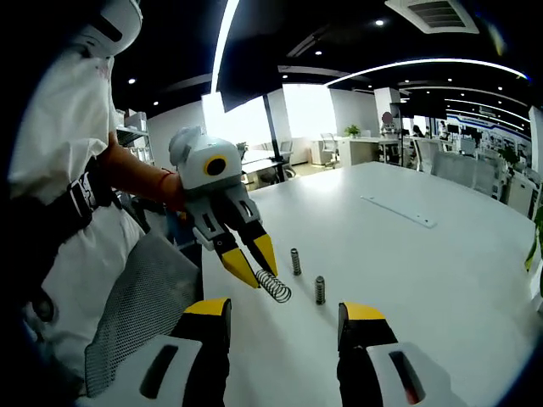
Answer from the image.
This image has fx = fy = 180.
Question: Estimate the camera's range to the point at (282, 193). Answer in cm.
Answer: 79.4 cm

Question: Quick one: depth of the point at (333, 301)? Answer in cm.
Answer: 26.7 cm

Question: What distance separates the point at (265, 326) from the camera? Answer in cm.
Answer: 24.4 cm

